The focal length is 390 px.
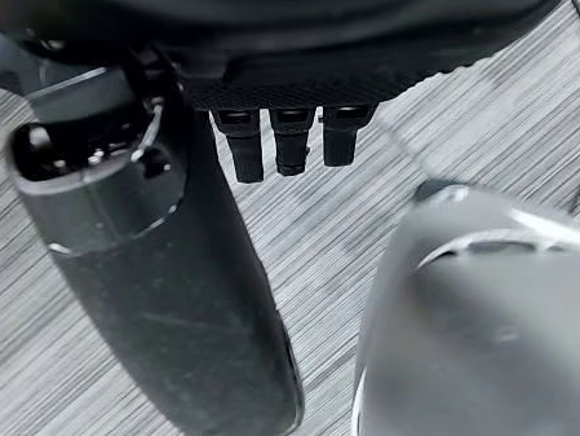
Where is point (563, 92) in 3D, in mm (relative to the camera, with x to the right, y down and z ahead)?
(398, -184, 607)

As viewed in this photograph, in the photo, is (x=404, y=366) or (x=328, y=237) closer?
(x=404, y=366)

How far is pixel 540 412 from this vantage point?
0.135 metres

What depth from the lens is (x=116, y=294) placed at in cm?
7.5

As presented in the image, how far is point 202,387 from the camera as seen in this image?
0.094 metres

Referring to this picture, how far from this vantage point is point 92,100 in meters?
0.060

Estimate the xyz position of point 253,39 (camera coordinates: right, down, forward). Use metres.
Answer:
(-0.005, -0.025, 0.053)

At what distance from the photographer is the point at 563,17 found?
0.615 m

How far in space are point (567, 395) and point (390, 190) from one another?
48.3 cm

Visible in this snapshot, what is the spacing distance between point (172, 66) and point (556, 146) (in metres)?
0.679

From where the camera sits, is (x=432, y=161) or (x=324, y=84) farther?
(x=432, y=161)

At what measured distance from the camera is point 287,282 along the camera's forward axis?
604 millimetres

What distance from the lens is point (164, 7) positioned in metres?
0.046

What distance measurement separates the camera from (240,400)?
0.101 metres

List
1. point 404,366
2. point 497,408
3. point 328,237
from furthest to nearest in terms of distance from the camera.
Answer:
point 328,237
point 404,366
point 497,408

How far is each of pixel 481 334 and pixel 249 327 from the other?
112 mm

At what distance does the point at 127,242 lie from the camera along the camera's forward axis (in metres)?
0.069

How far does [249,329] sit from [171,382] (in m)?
0.022

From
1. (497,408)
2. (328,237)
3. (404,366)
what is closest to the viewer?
(497,408)

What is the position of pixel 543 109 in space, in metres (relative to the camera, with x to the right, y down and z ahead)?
(0.368, -0.160, 0.606)

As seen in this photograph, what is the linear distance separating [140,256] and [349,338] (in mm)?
559

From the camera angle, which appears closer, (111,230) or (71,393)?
(111,230)

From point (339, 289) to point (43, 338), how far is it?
1.644 feet
